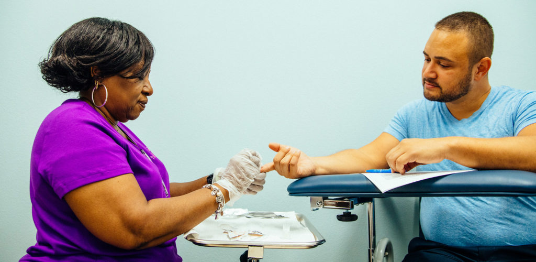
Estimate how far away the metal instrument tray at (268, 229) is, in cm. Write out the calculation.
Edge pixels: (184, 235), (322, 235)
True size ≈ 38.1 cm
Size in pixels = 322 - 184 = 138 px
Focal length ≈ 340 px
Depth = focal length * true size / size in pixels = 340 * 38.1 / 138 = 93.9 cm
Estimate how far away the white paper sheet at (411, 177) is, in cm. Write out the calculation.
Edge pixels: (362, 173), (475, 170)
True size ≈ 28.3 cm
Size in pixels = sqrt((475 - 362)^2 + (173 - 170)^2) = 113 px
Depth = focal length * true size / size in pixels = 340 * 28.3 / 113 = 85.2 cm
